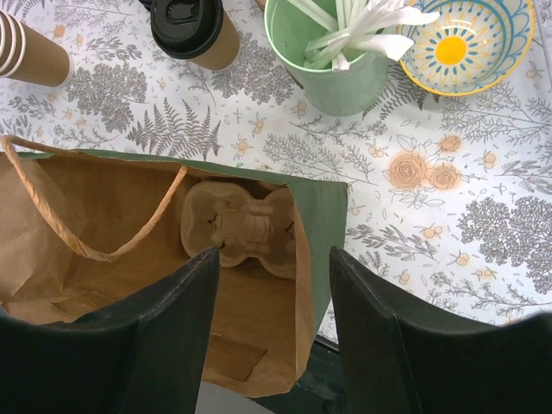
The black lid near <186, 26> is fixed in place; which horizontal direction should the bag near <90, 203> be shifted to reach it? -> right
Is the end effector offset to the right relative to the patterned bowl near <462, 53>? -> No
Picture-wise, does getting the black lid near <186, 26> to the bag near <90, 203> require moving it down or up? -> down
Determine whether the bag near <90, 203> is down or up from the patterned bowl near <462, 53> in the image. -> down
